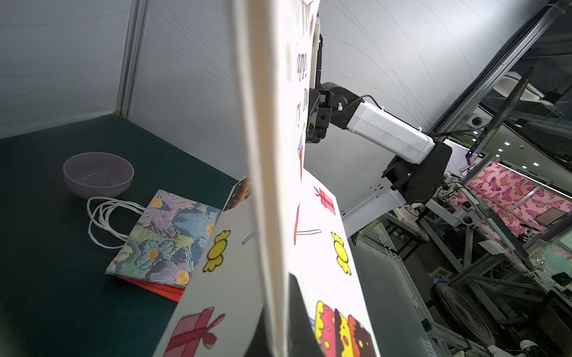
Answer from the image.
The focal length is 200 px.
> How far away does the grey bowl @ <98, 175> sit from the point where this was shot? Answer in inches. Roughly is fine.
18 in, roughly.
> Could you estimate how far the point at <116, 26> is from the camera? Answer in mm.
About 589 mm from the camera.
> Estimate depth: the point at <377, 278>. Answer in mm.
I'd estimate 734 mm.
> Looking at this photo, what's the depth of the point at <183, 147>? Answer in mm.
About 789 mm from the camera.
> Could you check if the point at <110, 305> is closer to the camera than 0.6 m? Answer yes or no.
Yes.
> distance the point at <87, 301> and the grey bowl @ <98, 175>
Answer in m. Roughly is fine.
Just about 0.26 m.
